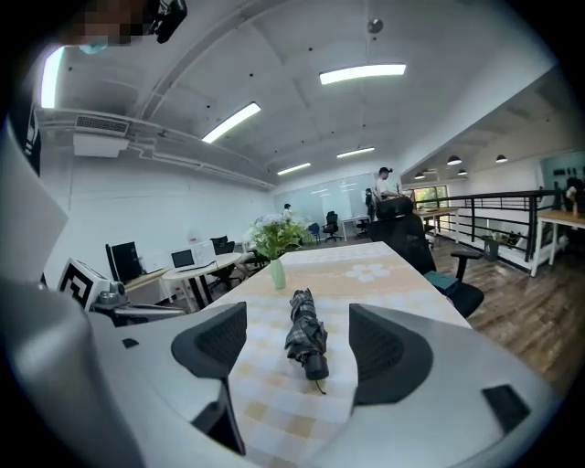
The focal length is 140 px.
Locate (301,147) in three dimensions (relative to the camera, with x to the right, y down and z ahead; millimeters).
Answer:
(310, -3538, 4938)

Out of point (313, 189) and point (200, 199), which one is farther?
point (313, 189)

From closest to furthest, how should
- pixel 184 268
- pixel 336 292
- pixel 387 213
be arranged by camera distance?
pixel 336 292 < pixel 387 213 < pixel 184 268

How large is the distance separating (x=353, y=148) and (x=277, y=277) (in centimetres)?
673.6

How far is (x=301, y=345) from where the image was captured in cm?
21.2

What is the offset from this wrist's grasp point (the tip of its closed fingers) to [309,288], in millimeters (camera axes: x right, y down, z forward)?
(71, 155, 422)

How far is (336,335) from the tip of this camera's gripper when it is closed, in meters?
0.266

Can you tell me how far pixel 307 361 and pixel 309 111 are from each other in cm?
474.9

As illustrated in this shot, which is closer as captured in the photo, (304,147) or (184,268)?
(184,268)

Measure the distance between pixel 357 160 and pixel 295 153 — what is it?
2.667 metres

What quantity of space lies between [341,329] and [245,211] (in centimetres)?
518.3

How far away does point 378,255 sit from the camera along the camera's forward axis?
69.2cm

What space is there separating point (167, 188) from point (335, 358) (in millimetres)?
4023

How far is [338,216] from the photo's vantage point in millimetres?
5881

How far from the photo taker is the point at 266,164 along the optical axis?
220.75 inches

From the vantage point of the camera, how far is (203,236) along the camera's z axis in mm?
3292

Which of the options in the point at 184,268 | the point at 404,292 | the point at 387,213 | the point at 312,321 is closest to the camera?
the point at 312,321

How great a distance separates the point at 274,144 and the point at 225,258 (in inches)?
180.97

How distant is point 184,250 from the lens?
4.166ft

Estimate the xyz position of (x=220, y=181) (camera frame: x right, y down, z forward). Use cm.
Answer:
(-235.4, -178.2, 400.2)

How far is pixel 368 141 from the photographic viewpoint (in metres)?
4.751

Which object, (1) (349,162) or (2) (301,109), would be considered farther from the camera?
(1) (349,162)

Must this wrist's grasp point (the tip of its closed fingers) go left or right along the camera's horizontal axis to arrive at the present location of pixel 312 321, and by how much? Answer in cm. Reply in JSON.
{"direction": "right", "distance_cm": 4.5}

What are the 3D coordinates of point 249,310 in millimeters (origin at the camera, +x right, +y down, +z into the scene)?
(-156, 262, 442)

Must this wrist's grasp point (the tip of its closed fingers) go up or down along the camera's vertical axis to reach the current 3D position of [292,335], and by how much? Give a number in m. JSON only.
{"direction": "down", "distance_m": 0.138}

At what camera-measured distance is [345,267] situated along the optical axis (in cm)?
65.3

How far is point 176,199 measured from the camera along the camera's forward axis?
269.4cm
